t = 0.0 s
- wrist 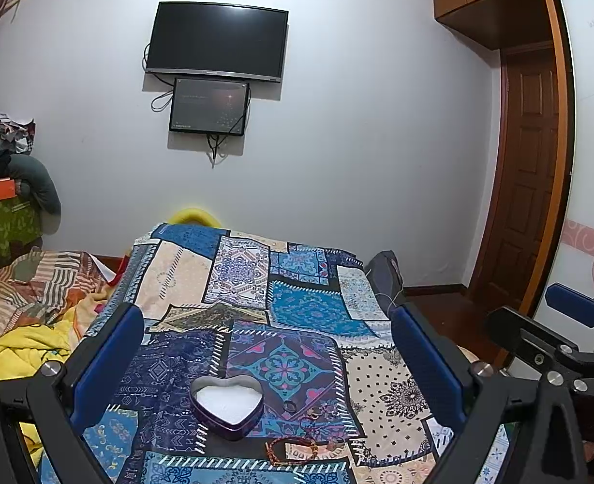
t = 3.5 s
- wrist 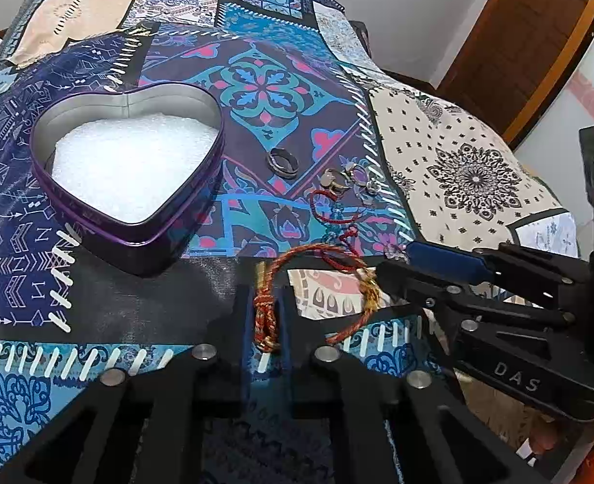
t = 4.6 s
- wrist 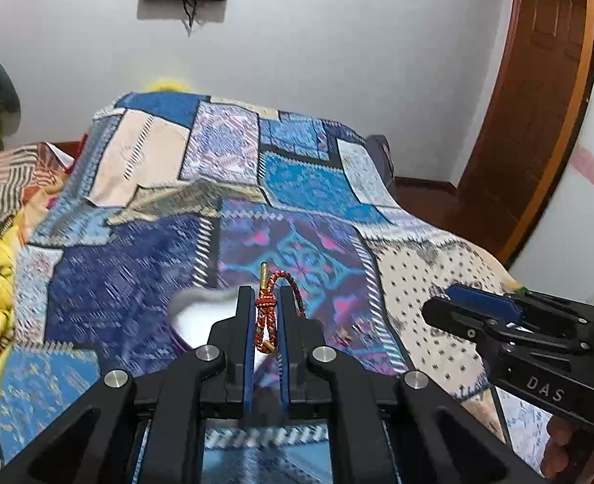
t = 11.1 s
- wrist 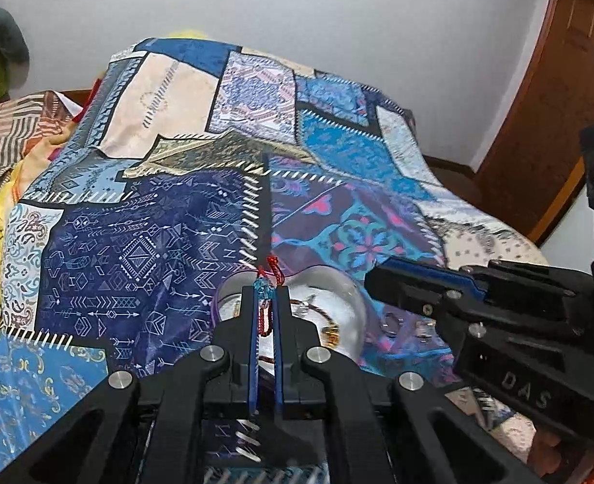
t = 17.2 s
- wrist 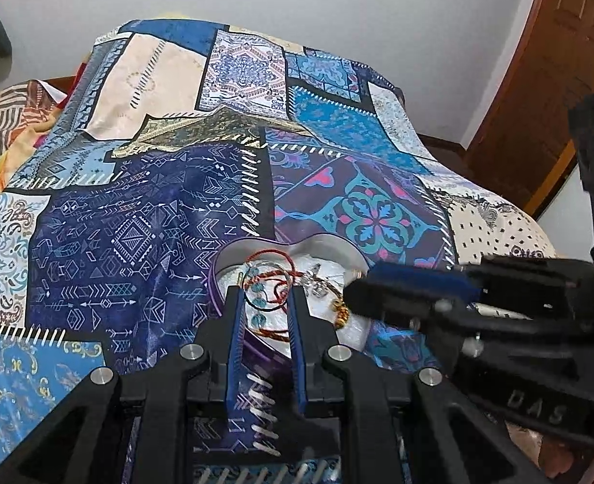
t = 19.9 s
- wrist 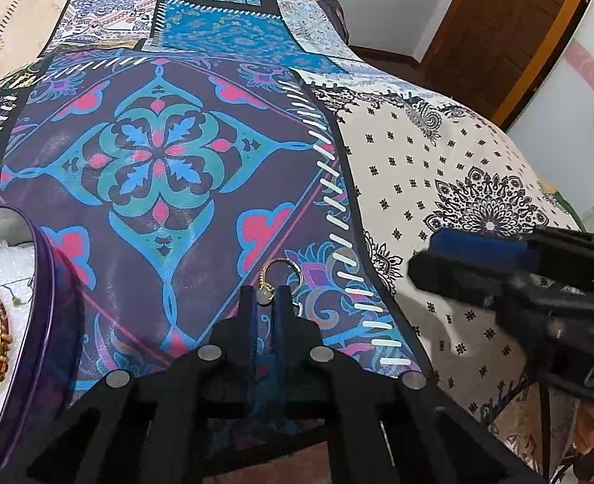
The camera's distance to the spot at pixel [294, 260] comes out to 0.5 feet.
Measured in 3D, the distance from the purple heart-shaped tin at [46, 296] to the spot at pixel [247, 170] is 0.3 feet.
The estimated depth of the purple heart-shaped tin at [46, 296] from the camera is 0.2 feet.
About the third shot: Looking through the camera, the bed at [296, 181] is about 2.2 feet away.
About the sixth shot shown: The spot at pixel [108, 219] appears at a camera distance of 0.4 feet.
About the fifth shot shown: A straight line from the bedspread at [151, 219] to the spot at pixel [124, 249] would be 0.1 feet long.
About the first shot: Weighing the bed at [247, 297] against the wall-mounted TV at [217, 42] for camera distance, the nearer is the bed.
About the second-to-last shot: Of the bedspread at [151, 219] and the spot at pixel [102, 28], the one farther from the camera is the spot at pixel [102, 28].
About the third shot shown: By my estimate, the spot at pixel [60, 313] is 0.8 feet from the camera.
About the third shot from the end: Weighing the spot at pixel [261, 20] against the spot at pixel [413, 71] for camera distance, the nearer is the spot at pixel [261, 20].
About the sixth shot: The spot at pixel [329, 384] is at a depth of 0.2 feet.
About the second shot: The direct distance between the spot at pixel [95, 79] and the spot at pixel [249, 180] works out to 0.5 feet.
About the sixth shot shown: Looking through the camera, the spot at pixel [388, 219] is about 0.6 feet away.
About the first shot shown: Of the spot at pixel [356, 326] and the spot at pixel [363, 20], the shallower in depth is the spot at pixel [356, 326].
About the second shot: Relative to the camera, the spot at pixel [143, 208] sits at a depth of 0.3 feet.
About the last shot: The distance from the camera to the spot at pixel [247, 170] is 0.5 feet.
